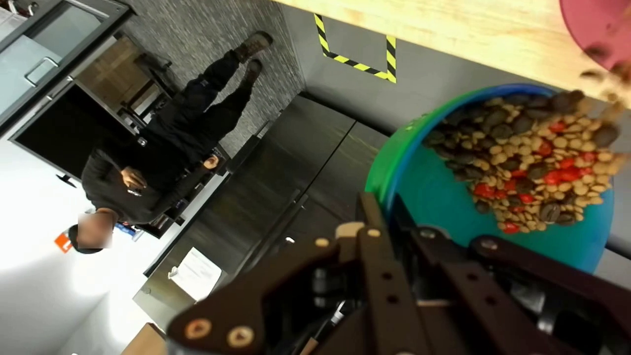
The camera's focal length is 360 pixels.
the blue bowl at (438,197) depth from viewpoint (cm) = 21
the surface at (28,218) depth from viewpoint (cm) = 299
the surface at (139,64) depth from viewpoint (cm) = 333
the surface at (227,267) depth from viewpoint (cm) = 226
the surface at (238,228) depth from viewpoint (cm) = 232
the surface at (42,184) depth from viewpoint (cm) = 297
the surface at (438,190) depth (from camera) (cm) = 21
